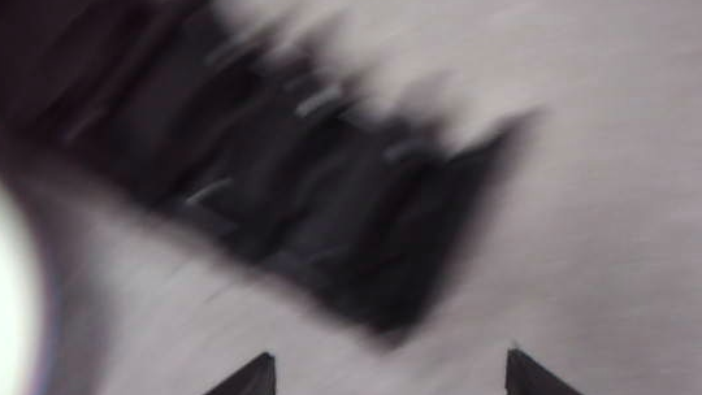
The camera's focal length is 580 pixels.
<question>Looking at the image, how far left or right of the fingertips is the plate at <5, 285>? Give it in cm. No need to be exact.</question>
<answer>Left 18 centimetres</answer>
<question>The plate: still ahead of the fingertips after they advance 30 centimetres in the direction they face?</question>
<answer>No</answer>
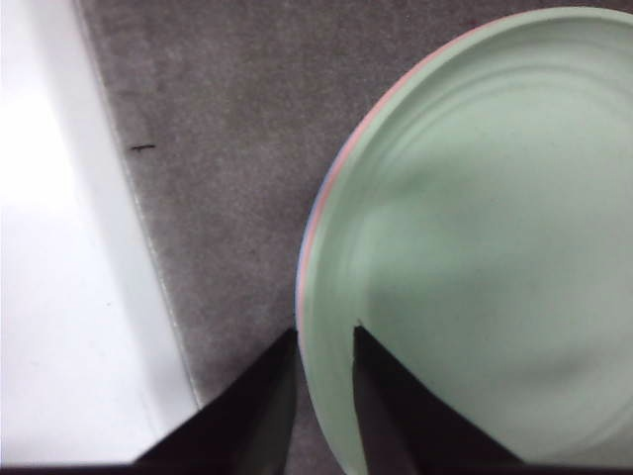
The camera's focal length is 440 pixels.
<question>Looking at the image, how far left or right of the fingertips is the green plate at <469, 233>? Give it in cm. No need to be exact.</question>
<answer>Right 5 centimetres</answer>
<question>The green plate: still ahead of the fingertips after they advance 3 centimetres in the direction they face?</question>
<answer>Yes</answer>
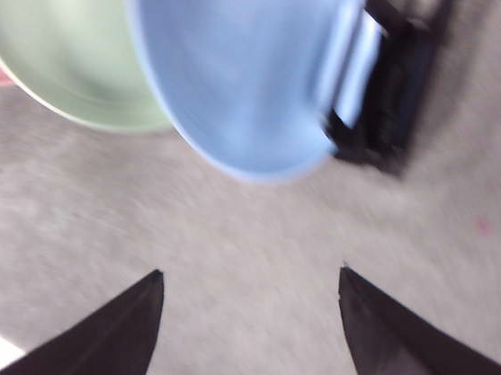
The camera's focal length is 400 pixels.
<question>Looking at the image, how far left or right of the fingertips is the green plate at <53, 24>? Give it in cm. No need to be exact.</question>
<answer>Left 14 centimetres</answer>
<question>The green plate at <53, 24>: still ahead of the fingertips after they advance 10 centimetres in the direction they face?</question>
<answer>Yes</answer>
